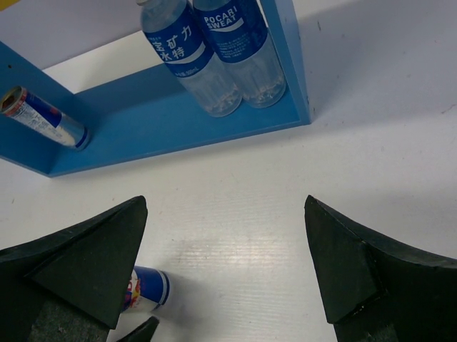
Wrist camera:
sideways offset of the bottle at pixel column 170, row 28 from fingertips = Left by 6 cm.
the silver-blue-red can at pixel column 19, row 105 left/right of gripper = Left.
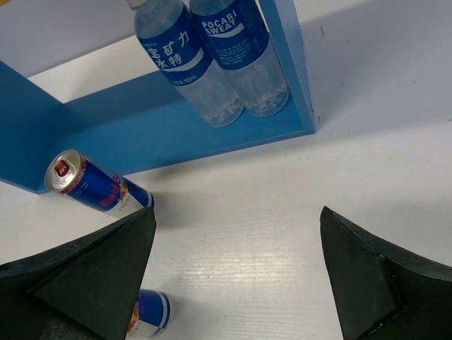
sideways offset of the silver-blue-red can at pixel column 72, row 175 from fingertips = Left by 18 cm.
the bottle at pixel column 166, row 33 left/right of gripper = Left.
